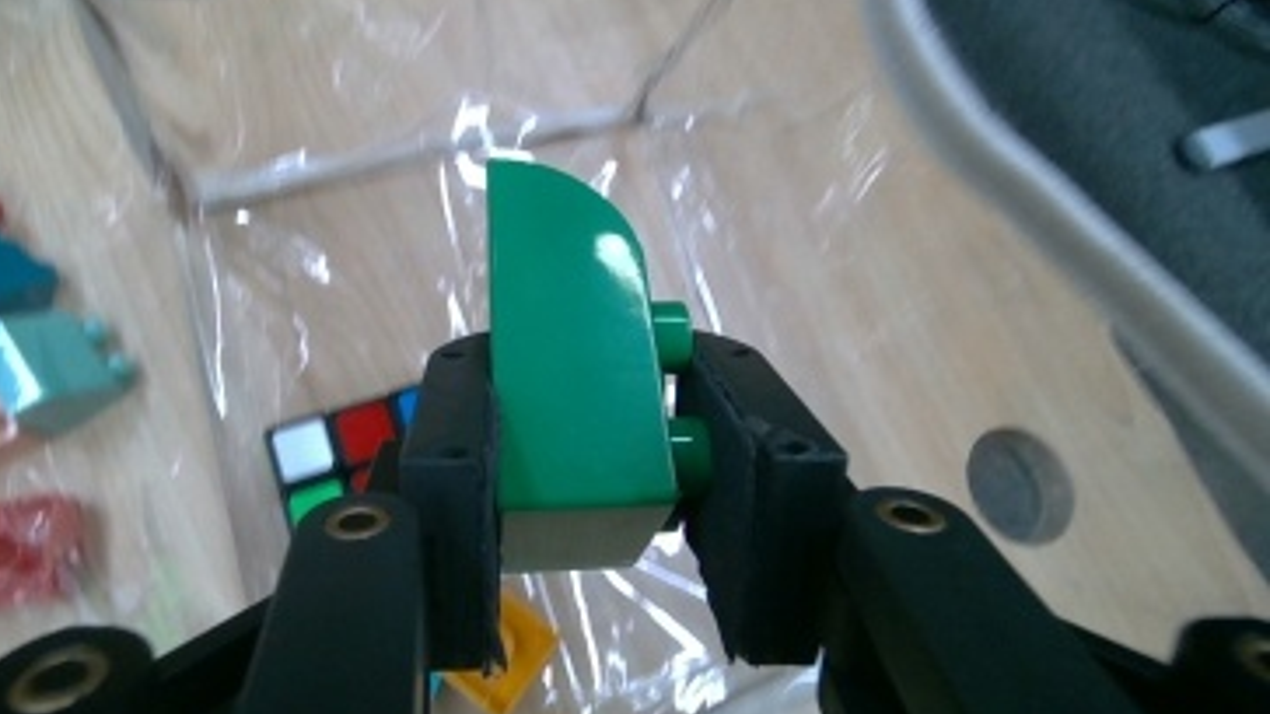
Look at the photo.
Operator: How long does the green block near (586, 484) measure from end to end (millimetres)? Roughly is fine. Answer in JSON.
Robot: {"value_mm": 53}
